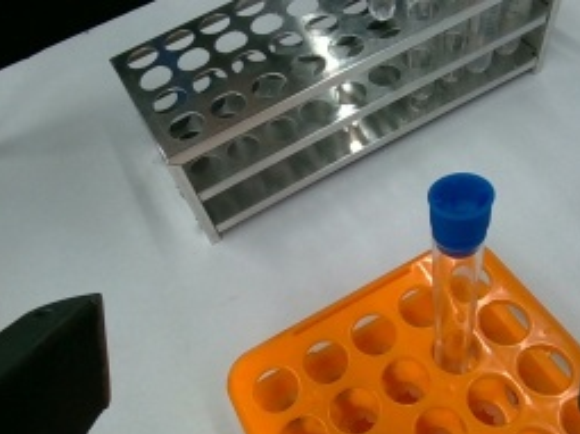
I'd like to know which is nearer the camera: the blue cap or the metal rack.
The blue cap.
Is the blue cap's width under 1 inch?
Yes.
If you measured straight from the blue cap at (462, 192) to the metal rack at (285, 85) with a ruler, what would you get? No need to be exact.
6 inches.
